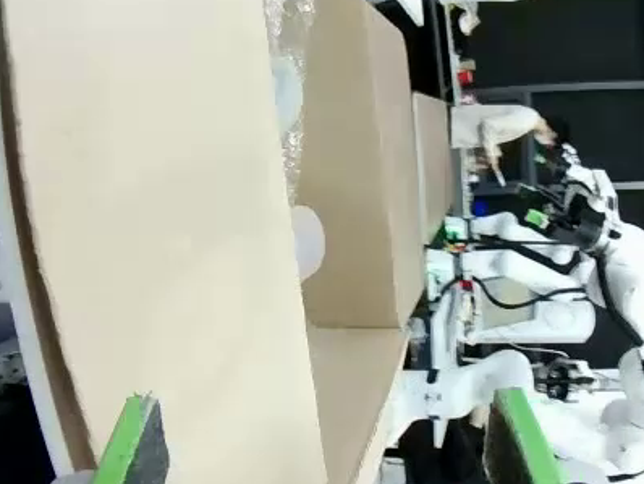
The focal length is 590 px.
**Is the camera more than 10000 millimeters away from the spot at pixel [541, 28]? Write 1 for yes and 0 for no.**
0

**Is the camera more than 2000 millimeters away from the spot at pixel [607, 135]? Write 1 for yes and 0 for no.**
1

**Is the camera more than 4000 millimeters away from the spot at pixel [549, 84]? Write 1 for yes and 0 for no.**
1

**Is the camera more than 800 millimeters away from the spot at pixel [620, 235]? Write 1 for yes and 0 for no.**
1

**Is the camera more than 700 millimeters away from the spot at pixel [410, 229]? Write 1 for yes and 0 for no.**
1

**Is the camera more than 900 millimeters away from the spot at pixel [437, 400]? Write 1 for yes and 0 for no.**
1

